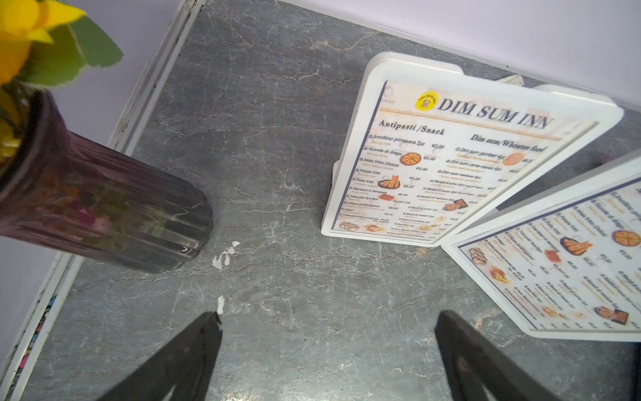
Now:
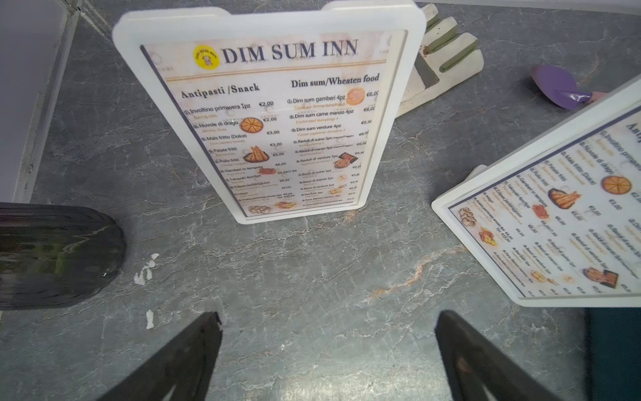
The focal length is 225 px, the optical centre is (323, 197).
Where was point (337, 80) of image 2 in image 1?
[510, 143]
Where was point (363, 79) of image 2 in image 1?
[531, 148]
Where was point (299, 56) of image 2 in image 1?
[498, 119]
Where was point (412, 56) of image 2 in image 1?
[585, 142]
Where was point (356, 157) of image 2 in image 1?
[466, 205]
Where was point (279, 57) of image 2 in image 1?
[482, 115]
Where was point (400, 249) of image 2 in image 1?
[464, 297]
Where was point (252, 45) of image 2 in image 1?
[470, 102]
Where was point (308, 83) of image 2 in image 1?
[485, 140]
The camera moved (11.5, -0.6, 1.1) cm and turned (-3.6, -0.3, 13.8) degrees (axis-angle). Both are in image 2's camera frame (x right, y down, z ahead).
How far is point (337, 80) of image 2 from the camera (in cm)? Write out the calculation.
Same point in image 1: (510, 143)
Lens distortion: small, but non-square pixels can throw off triangulation
Depth ≈ 14.9 cm
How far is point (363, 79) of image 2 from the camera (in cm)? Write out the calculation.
Same point in image 1: (531, 148)
Lens distortion: small, but non-square pixels can throw off triangulation
Depth ≈ 15.2 cm
